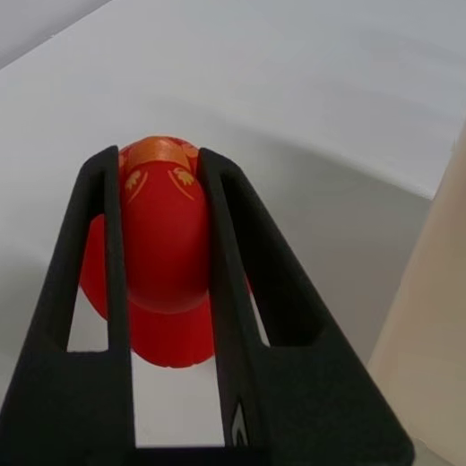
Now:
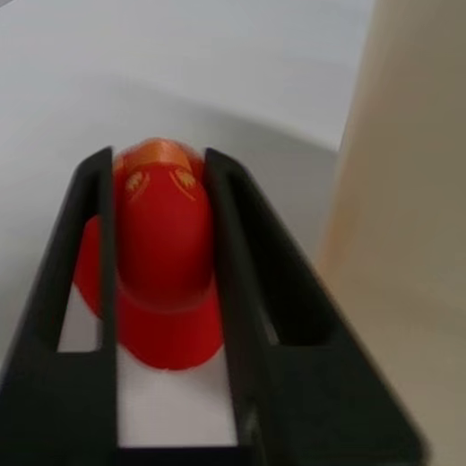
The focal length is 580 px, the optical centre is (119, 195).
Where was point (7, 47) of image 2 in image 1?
[73, 71]
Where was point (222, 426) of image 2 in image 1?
hidden
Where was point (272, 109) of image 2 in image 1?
[332, 141]
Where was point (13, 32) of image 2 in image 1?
[78, 56]
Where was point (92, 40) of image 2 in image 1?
[154, 66]
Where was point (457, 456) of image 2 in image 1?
out of view
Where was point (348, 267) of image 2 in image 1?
[429, 314]
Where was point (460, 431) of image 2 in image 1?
out of view
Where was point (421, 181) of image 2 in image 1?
out of view
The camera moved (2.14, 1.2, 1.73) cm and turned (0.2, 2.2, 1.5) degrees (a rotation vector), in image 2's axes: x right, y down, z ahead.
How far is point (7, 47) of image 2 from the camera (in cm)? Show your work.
In image 1: (73, 71)
Lens distortion: small
Without the rotation = (73, 71) rotated by (-0.2, -2.2, -1.5) degrees = (47, 74)
Shift in x = 47 - 7 = 40 px
Pixels from centre = 47 - 119 = -72 px
Depth = (focal length * move right - pixels from centre * move ahead) / shift = (580 * 2.14 - (-72) * 1.73) / 40 = (1241.2 - (-124.56)) / 40 = 1365.76 / 40 = 34.1 cm
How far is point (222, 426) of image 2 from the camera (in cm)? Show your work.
In image 1: hidden, so can't triangulate
Depth by eye ~ 15.8 cm
